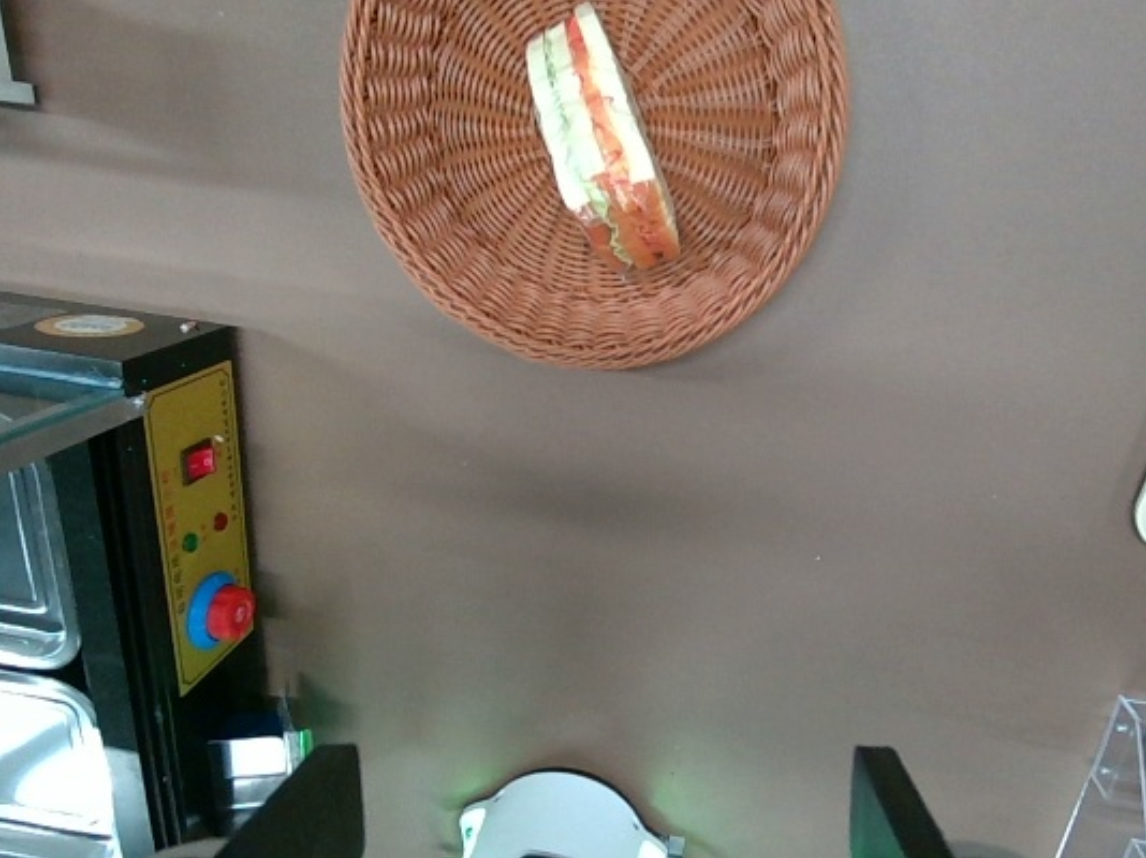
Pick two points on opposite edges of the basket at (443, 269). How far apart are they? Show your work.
Physical span ~ 28.9 cm
Edge pixels: (353, 167), (840, 167)
Span in the image = 840 - 353 = 487 px
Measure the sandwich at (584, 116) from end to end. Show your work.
Physical span ~ 14.3 cm
Edge pixels: (550, 29), (643, 267)
Span in the image = sqrt((643 - 550)**2 + (267 - 29)**2) = 256 px
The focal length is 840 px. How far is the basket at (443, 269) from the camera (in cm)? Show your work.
Distance from the camera = focal length * physical span / span in the image = 840 * 28.9 / 487 = 49.8 cm
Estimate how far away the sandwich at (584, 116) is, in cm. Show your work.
Distance from the camera = focal length * physical span / span in the image = 840 * 14.3 / 256 = 46.9 cm
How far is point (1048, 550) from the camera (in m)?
0.605
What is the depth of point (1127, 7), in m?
0.474
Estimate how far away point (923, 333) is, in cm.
55.6
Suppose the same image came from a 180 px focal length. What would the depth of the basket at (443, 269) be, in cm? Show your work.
Distance from the camera = focal length * physical span / span in the image = 180 * 28.9 / 487 = 10.7 cm
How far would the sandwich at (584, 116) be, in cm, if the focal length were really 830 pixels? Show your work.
Distance from the camera = focal length * physical span / span in the image = 830 * 14.3 / 256 = 46.4 cm
